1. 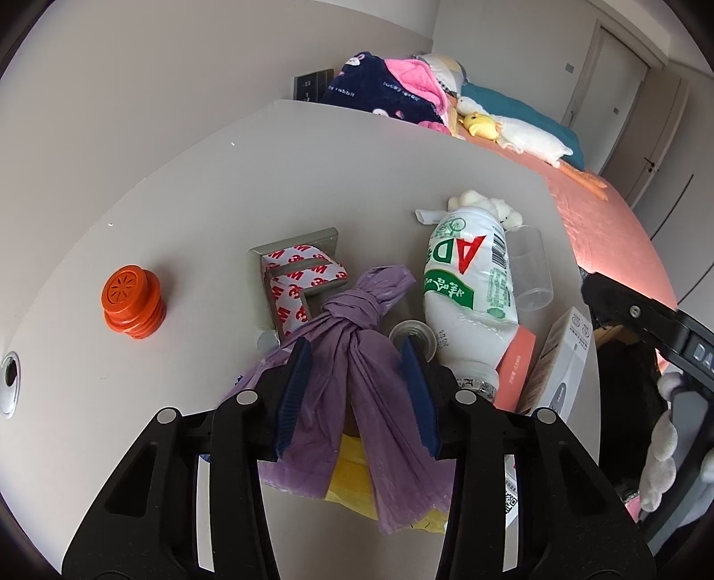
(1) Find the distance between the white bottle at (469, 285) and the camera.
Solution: approx. 15.2 centimeters
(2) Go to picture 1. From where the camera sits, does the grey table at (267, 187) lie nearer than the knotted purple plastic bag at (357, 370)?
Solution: no
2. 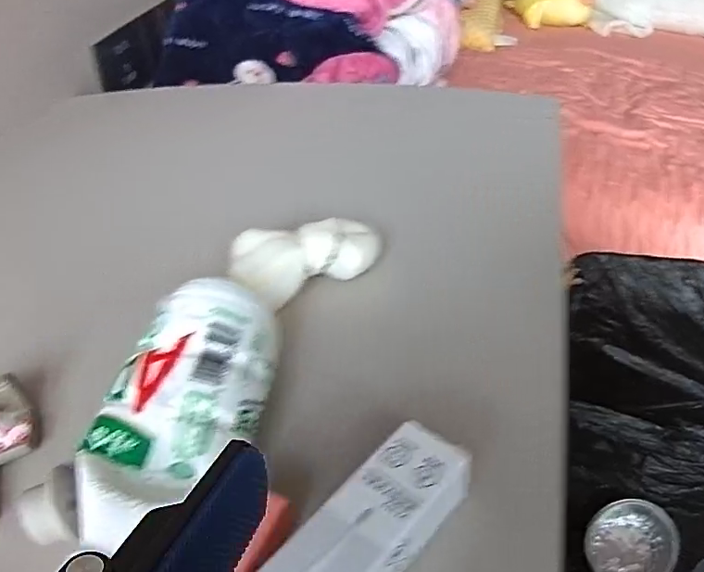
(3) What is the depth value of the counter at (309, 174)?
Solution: approx. 36.1 centimeters
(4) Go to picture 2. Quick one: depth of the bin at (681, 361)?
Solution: approx. 42.5 centimeters
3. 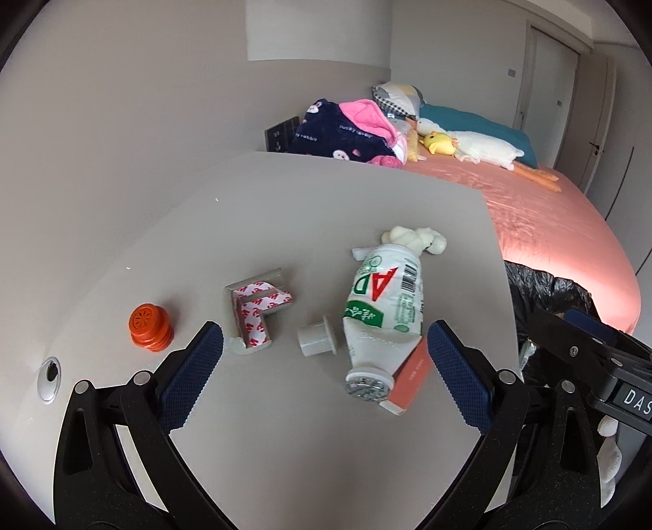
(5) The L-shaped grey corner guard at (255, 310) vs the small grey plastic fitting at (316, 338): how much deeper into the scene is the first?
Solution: approx. 3.0 centimeters
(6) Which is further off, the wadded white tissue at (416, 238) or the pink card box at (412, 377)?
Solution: the wadded white tissue
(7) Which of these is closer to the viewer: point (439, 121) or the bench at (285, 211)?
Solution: the bench at (285, 211)
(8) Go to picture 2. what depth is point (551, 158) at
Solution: approx. 35.2 centimeters
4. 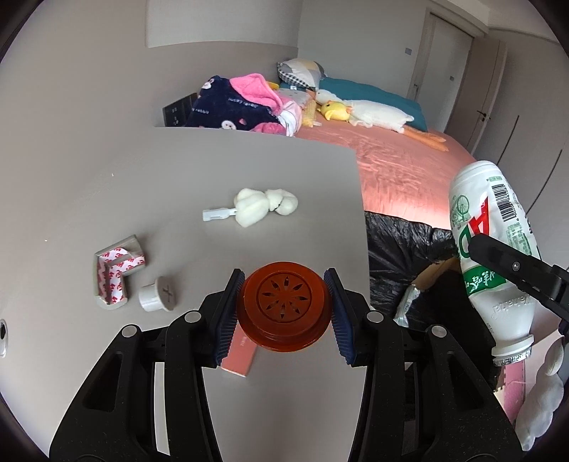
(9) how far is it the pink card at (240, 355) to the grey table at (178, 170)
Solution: approx. 29.3 centimeters
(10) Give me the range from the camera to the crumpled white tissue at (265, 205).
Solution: approx. 24.7 centimeters
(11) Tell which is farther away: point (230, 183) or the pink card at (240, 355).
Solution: point (230, 183)
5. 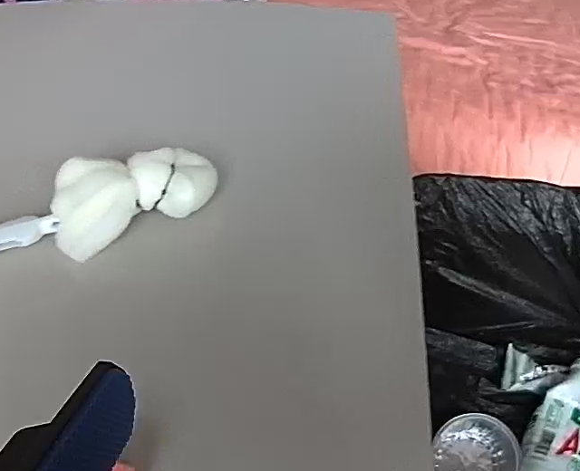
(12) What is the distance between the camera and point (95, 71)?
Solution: approx. 33.3 centimeters
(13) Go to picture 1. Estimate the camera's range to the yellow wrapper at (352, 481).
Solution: approx. 9.2 centimeters
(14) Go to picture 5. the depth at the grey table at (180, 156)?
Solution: approx. 24.8 centimeters
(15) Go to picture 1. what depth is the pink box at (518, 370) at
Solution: approx. 13.2 centimeters
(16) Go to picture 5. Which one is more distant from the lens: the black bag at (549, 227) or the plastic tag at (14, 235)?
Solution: the black bag
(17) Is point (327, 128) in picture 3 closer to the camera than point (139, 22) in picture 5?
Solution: no
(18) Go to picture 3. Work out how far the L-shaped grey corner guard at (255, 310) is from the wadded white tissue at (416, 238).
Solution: approx. 17.9 centimeters
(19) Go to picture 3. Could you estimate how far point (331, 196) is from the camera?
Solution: approx. 36.8 centimeters
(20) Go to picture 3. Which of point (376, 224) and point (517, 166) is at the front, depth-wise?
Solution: point (376, 224)
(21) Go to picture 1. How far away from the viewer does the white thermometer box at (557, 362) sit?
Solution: approx. 12.6 centimeters
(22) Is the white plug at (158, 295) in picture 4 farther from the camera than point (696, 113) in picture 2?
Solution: no
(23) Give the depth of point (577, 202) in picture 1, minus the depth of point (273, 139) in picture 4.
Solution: 59.5 centimeters
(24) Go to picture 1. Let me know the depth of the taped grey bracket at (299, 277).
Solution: approx. 16.0 centimeters
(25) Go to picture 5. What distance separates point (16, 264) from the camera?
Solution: approx. 22.8 centimeters
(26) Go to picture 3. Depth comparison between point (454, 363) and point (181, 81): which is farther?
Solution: point (181, 81)
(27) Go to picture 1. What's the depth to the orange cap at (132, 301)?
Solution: approx. 11.1 centimeters
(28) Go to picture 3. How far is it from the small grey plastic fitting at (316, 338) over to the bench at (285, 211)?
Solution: approx. 20.8 centimeters
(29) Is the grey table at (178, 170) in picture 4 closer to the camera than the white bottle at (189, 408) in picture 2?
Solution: no
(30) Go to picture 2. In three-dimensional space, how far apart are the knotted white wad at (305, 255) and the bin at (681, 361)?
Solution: approx. 34.5 centimeters
